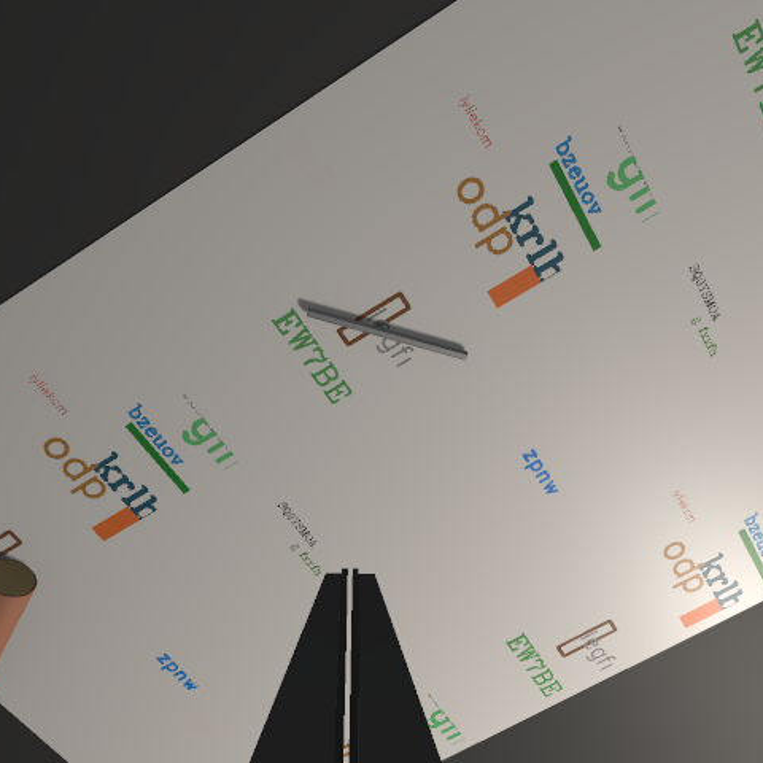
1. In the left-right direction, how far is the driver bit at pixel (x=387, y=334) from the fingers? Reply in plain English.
That's 11 millimeters to the right.
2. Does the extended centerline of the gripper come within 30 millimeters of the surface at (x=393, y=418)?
No
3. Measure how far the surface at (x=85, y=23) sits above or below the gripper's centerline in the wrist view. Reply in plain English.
Target offset 73 millimeters up.
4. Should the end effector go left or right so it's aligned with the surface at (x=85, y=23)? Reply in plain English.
Easy: left.
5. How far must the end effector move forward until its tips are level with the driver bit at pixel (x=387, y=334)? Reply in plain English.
About 183 millimeters, forward only.
